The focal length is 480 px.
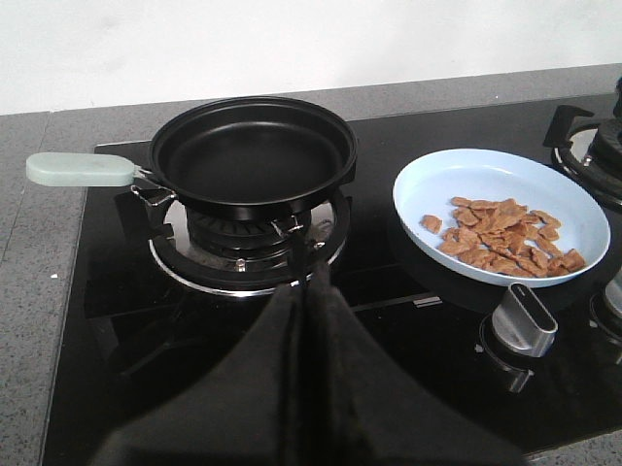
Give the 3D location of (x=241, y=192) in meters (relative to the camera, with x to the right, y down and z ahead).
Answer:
(-0.054, -0.015, 0.368)

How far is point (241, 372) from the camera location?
0.256 ft

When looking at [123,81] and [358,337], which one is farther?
[123,81]

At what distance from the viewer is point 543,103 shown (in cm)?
65.6

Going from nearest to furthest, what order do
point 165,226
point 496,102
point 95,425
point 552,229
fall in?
point 95,425
point 165,226
point 552,229
point 496,102

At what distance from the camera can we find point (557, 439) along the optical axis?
0.293 m

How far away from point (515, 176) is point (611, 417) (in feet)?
0.835

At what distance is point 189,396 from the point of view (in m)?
0.068

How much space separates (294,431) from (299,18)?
58.9 centimetres

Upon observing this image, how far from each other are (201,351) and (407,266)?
7.11 inches

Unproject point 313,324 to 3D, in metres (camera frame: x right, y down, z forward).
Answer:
(0.000, 0.025, 0.106)

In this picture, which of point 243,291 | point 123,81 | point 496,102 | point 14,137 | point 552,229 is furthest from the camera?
point 496,102

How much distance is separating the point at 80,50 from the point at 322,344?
581mm

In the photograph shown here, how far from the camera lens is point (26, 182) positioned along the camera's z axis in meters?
0.484

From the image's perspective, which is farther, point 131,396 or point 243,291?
point 243,291

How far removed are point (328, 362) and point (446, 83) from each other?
2.246ft

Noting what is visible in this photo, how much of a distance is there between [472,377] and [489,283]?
92 millimetres

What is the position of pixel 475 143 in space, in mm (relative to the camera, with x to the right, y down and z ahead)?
(194, -81, 567)

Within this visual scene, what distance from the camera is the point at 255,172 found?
15.50 inches

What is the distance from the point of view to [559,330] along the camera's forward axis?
0.356 metres

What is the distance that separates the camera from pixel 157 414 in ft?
0.203

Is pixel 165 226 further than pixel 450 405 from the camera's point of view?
Yes

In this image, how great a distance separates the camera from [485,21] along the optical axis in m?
0.673
